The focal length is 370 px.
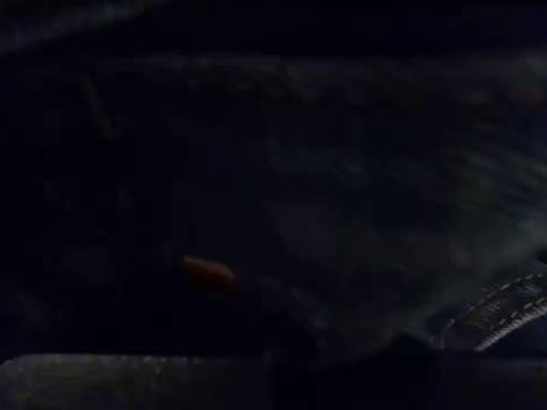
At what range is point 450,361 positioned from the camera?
0.04 metres

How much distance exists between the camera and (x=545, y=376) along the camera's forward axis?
0.04m

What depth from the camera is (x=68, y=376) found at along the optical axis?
3.4 cm

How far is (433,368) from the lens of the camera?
0.04m

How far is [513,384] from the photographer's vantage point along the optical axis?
36mm

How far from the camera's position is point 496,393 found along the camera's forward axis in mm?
36
